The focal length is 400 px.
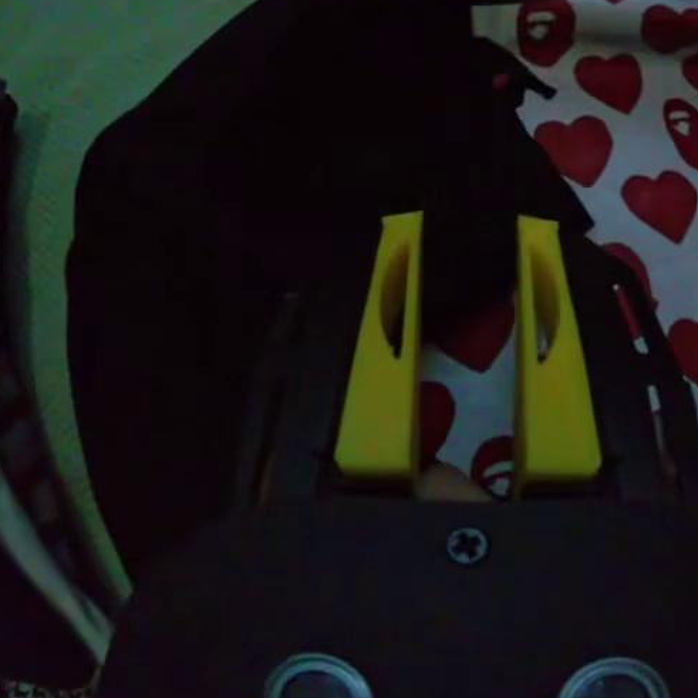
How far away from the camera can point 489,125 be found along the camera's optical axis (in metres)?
0.195

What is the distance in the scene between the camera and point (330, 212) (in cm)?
21.7

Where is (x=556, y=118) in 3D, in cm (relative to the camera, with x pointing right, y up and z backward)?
(11.9, 13.5, -18.6)

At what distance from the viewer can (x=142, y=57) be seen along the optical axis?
260 mm

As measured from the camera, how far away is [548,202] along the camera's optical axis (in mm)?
189

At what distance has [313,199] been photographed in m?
0.218

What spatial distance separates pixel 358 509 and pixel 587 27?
26.4cm

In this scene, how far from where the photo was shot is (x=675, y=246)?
16.8 centimetres

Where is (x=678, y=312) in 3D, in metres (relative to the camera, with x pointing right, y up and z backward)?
(0.181, 0.011, -0.170)

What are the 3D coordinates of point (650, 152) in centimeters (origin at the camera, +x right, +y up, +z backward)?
(17.7, 11.3, -16.9)

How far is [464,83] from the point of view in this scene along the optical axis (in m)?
0.194

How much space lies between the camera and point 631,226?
6.92 inches

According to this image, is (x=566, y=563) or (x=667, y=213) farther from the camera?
(x=667, y=213)

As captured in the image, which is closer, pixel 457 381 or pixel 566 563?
pixel 566 563

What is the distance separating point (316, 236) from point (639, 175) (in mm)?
196

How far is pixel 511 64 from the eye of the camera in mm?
187

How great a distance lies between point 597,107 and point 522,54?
0.196 ft

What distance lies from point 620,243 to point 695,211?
5.9cm

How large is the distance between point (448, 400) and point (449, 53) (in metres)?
0.203

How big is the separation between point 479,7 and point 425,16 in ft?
0.111
